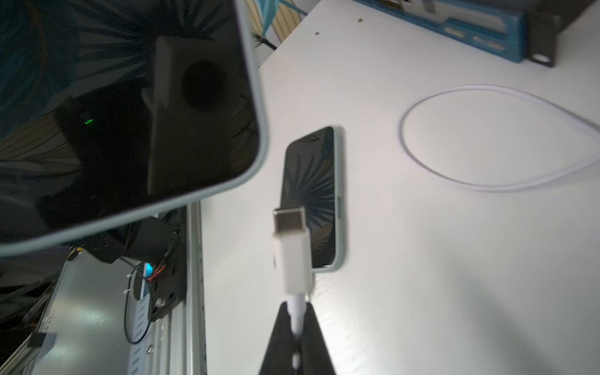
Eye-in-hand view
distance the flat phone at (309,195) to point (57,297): 80 cm
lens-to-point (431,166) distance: 20 cm
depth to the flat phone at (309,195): 25 cm
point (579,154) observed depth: 15 cm
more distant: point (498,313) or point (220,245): Point (220,245)
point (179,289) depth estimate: 32 cm
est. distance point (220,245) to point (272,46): 44 cm
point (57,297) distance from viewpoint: 63 cm
